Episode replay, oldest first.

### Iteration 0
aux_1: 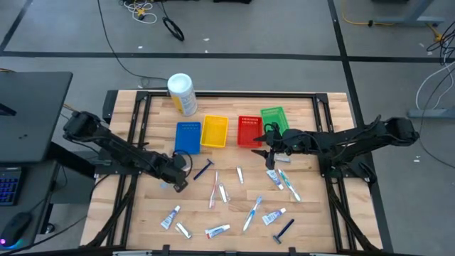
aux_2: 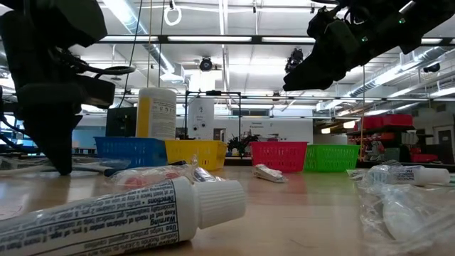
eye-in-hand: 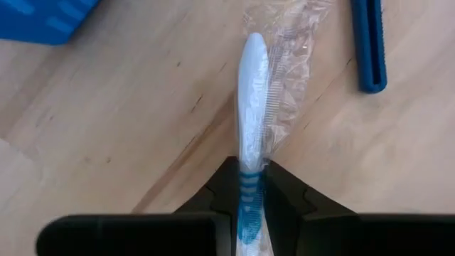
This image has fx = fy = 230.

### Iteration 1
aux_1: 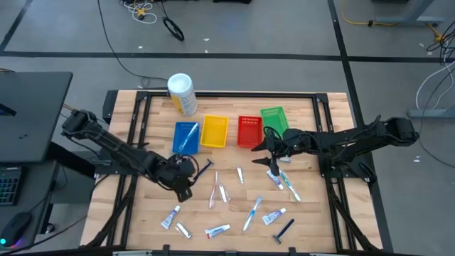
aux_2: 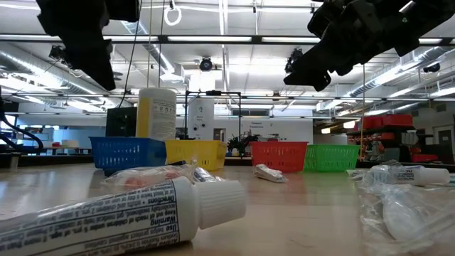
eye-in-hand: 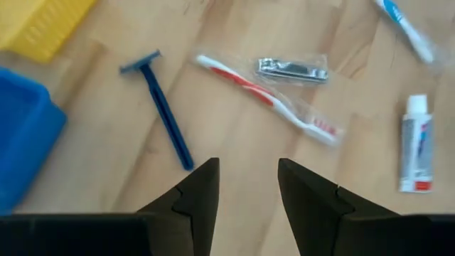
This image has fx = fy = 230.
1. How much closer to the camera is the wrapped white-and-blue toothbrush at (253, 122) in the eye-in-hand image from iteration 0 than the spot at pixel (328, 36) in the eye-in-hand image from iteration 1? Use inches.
6.3 inches
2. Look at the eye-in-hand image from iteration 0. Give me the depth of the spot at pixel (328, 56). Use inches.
4.4 inches
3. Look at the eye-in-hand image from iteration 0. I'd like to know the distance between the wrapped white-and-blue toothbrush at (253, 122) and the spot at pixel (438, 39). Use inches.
4.3 inches
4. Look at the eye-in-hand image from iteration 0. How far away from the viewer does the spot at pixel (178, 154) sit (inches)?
4.3 inches
